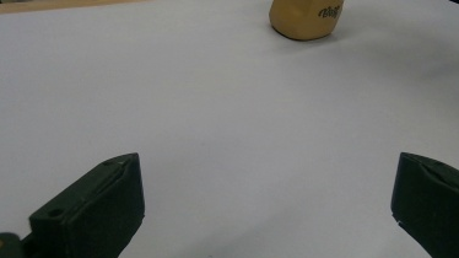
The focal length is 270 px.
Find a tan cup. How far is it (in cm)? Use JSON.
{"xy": [303, 19], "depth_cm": 29.1}
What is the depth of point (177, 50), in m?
0.267
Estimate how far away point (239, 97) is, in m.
0.223
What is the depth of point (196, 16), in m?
0.330
